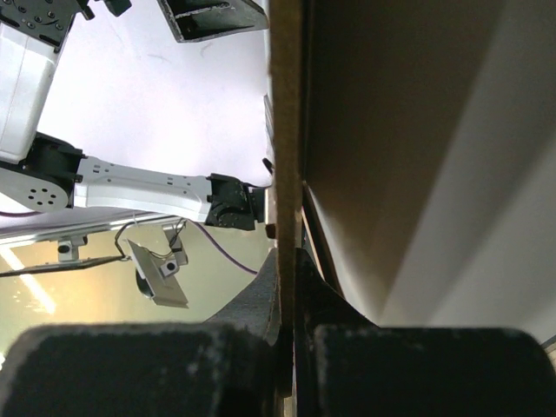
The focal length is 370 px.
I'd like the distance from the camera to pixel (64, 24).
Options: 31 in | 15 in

15 in

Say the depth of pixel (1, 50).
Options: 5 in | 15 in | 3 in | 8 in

15 in

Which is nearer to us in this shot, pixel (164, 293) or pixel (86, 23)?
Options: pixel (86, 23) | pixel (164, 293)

pixel (86, 23)

